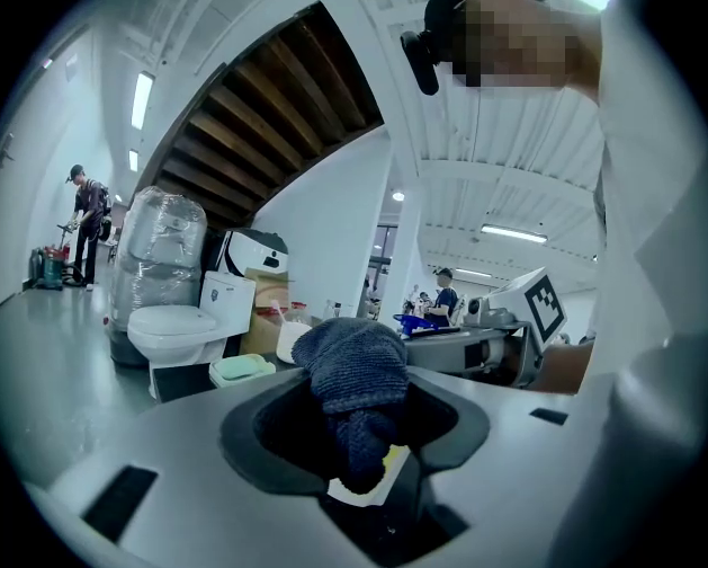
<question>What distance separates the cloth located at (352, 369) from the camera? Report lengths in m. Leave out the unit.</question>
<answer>0.073</answer>
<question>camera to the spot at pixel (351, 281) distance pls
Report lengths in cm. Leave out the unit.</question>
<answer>135.6</answer>
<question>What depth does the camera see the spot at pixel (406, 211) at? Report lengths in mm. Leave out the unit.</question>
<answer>2117</answer>
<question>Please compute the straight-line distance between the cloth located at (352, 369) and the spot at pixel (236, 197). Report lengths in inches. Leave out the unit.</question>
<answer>92.7</answer>
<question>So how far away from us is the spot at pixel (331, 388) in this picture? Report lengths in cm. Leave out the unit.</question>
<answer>7.1</answer>
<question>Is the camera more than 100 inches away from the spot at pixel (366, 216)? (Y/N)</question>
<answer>N.</answer>
